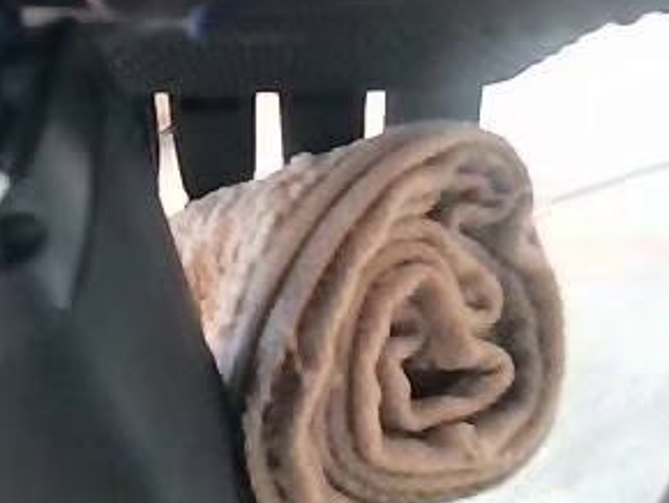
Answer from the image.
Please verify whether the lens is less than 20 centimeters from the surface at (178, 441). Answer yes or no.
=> Yes.
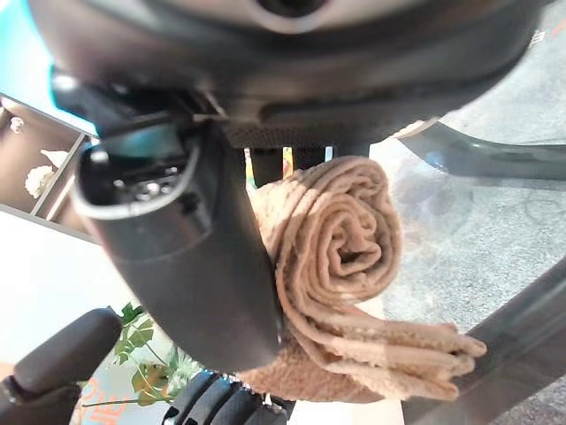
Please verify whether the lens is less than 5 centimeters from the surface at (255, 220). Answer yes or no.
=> No.
